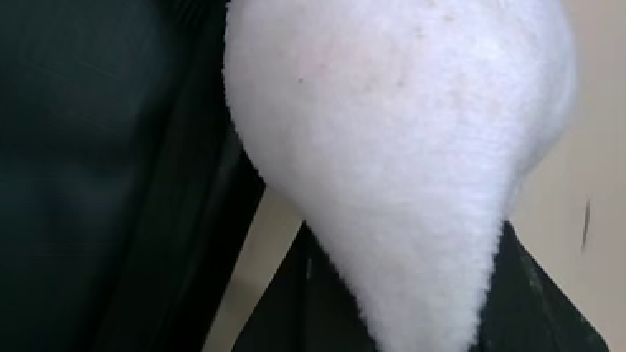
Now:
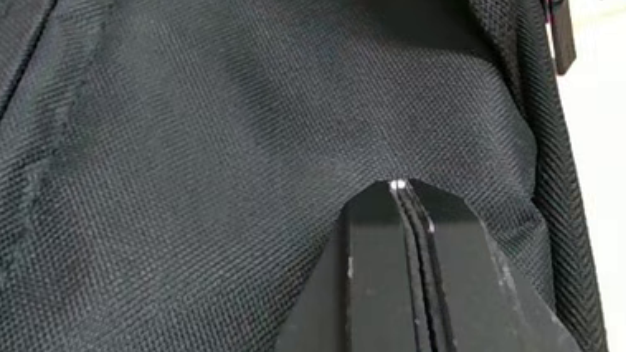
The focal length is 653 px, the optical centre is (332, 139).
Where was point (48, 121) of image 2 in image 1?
out of view
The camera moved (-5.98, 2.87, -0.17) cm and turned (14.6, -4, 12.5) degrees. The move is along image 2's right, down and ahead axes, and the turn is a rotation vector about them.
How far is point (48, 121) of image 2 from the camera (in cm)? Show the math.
Match in image 1: out of view, so can't triangulate
Estimated depth: about 9.0 cm
